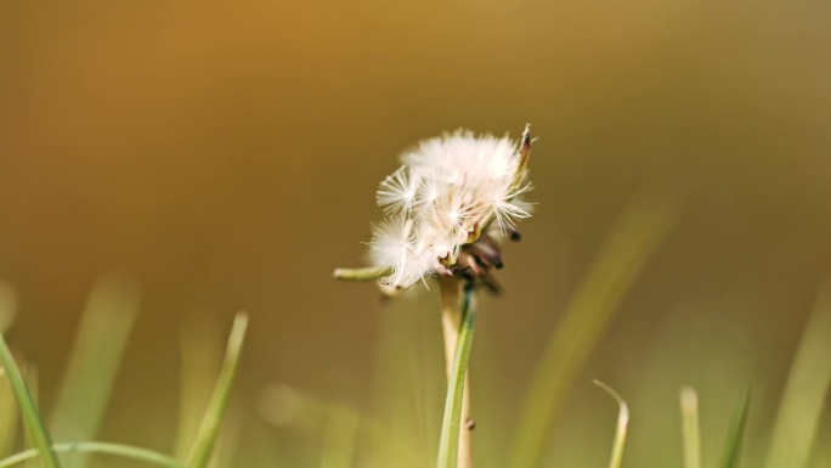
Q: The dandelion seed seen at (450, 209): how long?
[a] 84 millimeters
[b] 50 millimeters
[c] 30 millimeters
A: c
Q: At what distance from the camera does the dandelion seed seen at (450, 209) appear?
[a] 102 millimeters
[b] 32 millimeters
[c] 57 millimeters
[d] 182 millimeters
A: d
